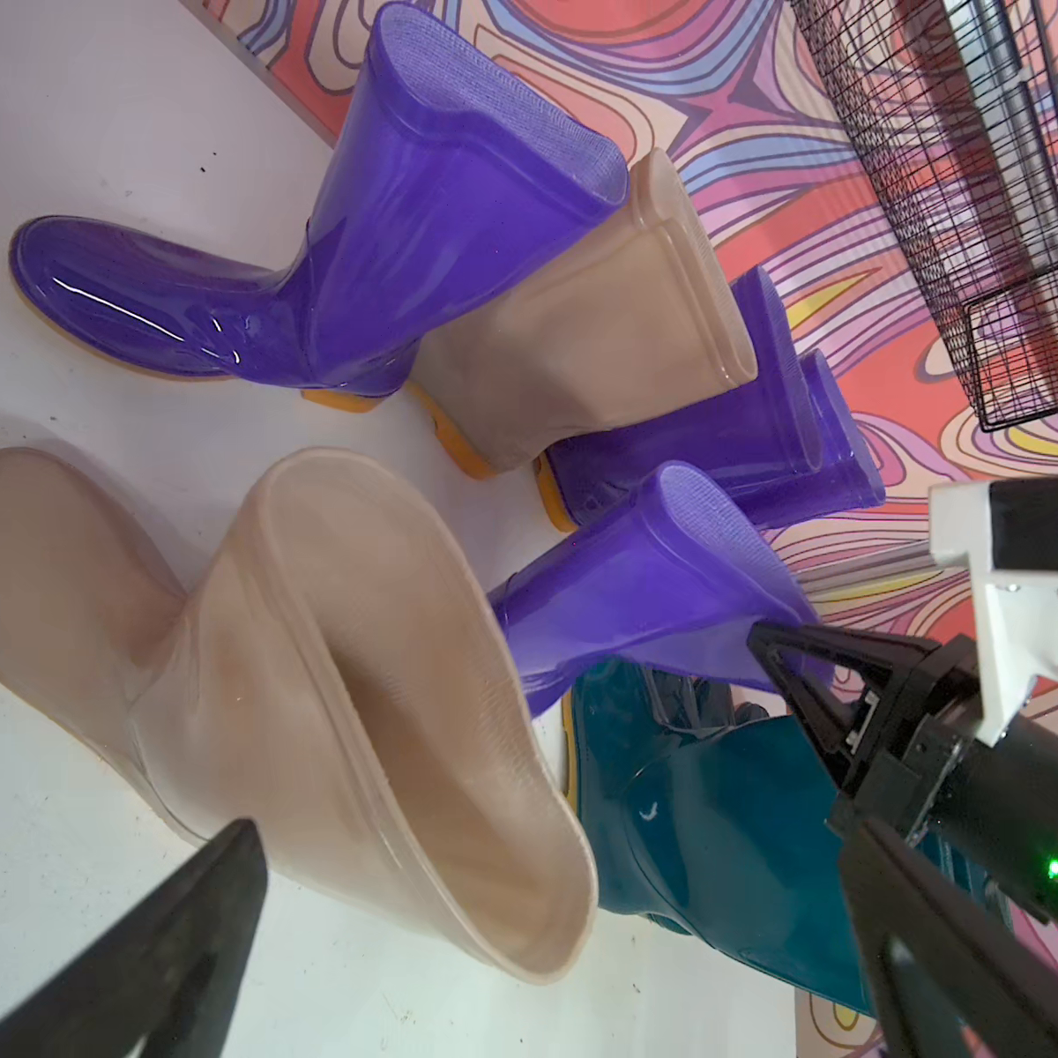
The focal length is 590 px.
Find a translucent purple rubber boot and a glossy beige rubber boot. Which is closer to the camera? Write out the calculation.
Translucent purple rubber boot: pixel (468, 182), depth ≈ 28.5 cm
Glossy beige rubber boot: pixel (614, 339), depth ≈ 43.4 cm
Comparison: 28.5 < 43.4
Closer: translucent purple rubber boot
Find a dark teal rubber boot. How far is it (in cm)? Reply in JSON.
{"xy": [703, 795], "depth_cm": 44.7}
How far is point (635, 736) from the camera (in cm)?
52.8
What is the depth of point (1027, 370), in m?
0.61
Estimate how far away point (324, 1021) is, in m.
0.36
